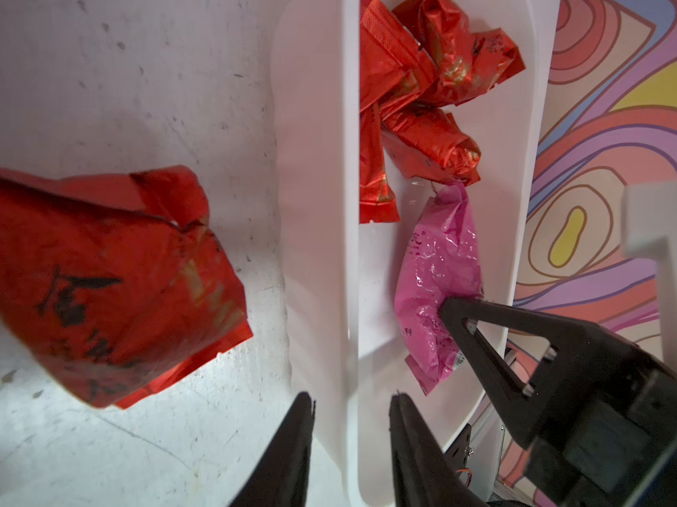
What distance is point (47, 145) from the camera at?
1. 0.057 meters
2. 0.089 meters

2.

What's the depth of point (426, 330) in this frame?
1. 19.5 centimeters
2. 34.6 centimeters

1.

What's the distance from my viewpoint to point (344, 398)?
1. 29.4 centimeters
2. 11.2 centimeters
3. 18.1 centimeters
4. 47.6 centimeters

2.

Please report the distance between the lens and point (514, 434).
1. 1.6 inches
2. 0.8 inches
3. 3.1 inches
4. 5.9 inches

4.

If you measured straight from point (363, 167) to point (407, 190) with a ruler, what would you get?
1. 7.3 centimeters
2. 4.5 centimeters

1.

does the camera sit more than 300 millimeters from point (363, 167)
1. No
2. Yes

1.

